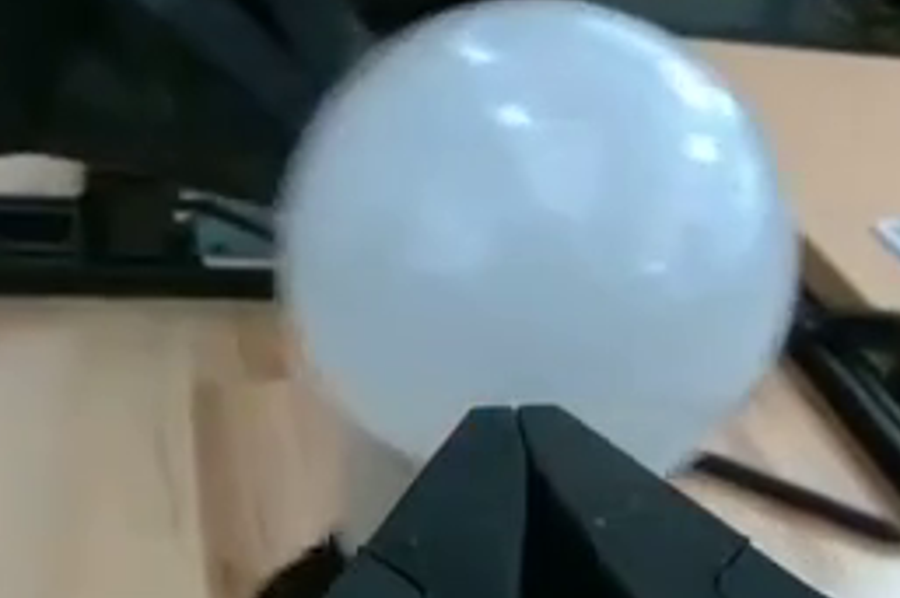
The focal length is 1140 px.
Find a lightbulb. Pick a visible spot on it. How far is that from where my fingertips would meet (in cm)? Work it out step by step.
Where the fingertips would meet: at (544, 455), depth ≈ 10.9 cm
Lightbulb: at (537, 246), depth ≈ 11.8 cm
Forward = object depth - fingertip depth = 11.8 - 10.9 = 0.9 cm
Right of the fingertips ≈ 0.0 cm
Down from the fingertips ≈ -2.0 cm
Straight-line distance = √(forward² + right² + down²) = √(0.9² + 0.0² + (-2.0)²) = 2.2 cm
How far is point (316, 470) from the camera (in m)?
0.496
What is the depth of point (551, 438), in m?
0.096
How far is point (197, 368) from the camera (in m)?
0.542
